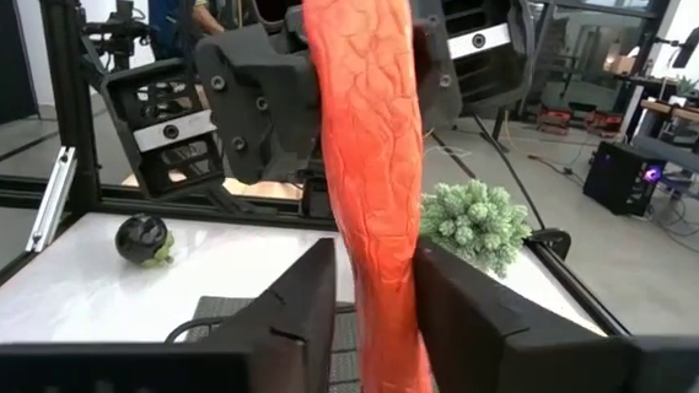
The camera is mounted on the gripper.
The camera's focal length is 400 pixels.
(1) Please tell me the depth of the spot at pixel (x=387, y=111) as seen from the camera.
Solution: 3.7 in
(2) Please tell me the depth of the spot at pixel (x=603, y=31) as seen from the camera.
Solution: 173.5 in
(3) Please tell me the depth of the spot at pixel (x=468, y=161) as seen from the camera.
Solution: 153.6 in
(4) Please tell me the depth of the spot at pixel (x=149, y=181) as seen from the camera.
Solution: 6.6 in
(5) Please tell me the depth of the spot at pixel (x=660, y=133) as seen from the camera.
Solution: 128.2 in
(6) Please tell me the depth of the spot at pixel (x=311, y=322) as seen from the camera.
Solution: 2.5 in
